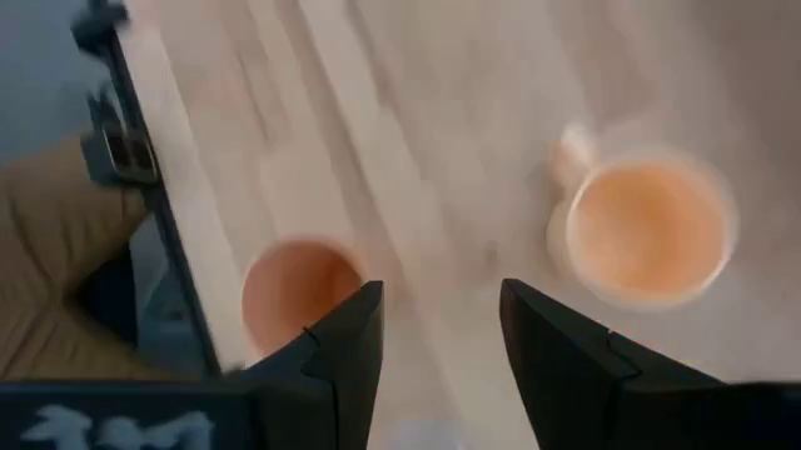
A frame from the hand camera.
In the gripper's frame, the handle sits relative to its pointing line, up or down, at 10 mm up.
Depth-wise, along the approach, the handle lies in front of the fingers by 148 mm.
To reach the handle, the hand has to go right.
